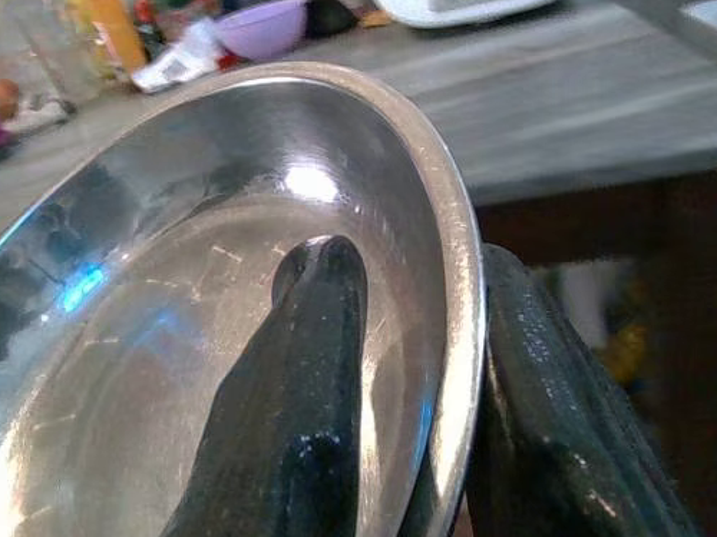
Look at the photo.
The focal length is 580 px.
- From this vantage point, how far off is the surface at (547, 334)? Round it. Use a full sentence.
- From the viewpoint of this photo, the surface at (547, 334) is 7 cm away.
- Tell me how far into the scene the surface at (360, 195) sits, measured from the camera. Round it. Use a full sentence.
- Along the camera's viewing axis, the surface at (360, 195) is 14 cm out.
- Give the depth of the surface at (159, 215) relative to the camera. Round it. Use a full sentence.
- The camera's distance to the surface at (159, 215) comes out to 18 cm.
- How far does the surface at (20, 407) lie from the point of view of this shot? Round it. Use a full sentence.
- Along the camera's viewing axis, the surface at (20, 407) is 17 cm out.
- Depth-wise, which is further back, the surface at (10, 374) or the surface at (369, 176)? Use a full sentence.
- Of the surface at (10, 374) and the surface at (369, 176), the one sitting further away is the surface at (10, 374).
- What's the camera's distance to the surface at (369, 49)? Round it. Use a full sentence.
- From the viewpoint of this photo, the surface at (369, 49) is 72 cm away.
- Find the distance between the surface at (360, 195) and the surface at (20, 407). Round it. Use a full sentence.
- The distance of the surface at (360, 195) from the surface at (20, 407) is about 12 cm.
- Quick check: how far is the surface at (369, 176) from the surface at (369, 49)? Round it. Use a full sentence.
- Between the surface at (369, 176) and the surface at (369, 49), the distance is 64 cm.
